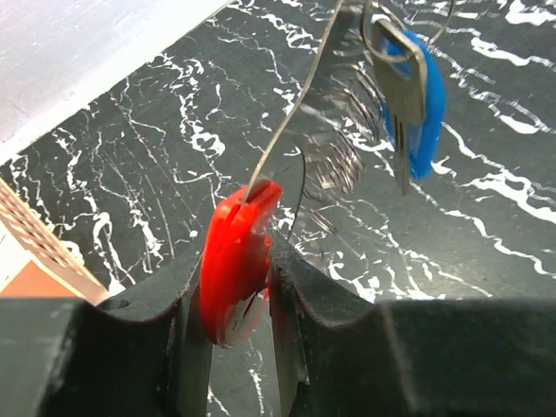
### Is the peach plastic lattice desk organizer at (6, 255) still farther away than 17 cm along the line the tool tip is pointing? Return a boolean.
False

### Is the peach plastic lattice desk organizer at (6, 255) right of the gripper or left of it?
left

